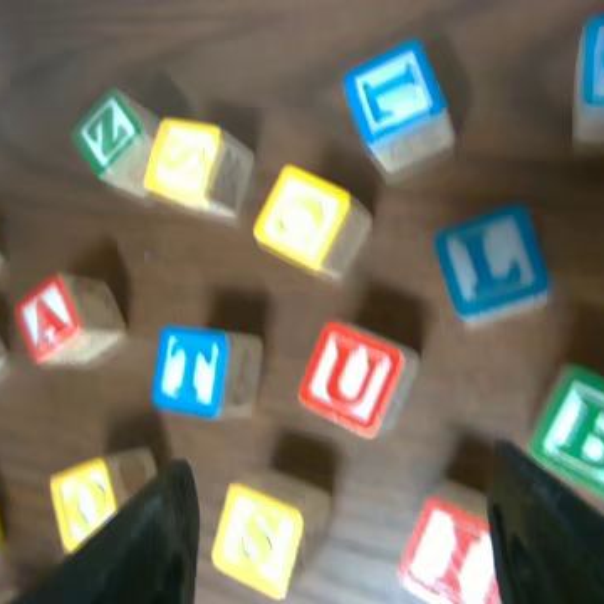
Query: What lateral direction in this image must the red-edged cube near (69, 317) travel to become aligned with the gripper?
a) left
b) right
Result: b)
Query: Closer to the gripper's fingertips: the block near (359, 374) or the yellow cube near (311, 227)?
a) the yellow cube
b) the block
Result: b)
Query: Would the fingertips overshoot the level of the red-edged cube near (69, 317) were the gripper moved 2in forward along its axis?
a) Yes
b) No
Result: b)
